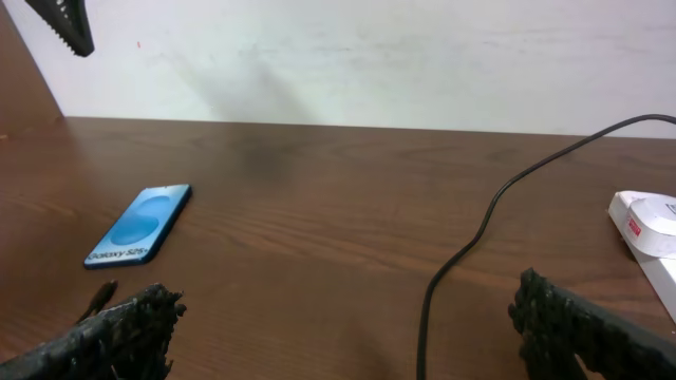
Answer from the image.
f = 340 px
How far does the camera sit from pixel 513,274 (mm)? Digits only.
309
Kindly provide the distance between pixel 186,56 and pixel 310,175. (in mm) Digits only.
400
Estimate, in the real 3D scene, the distance from pixel 38,130 to pixel 539,173. (in mm) Digits only.
1061
If you stretched a string from pixel 75,97 straight to pixel 614,269, how long would it be (mm)? Digits only.
1095
In this image, which is closer: pixel 186,56 or pixel 614,269?
pixel 614,269
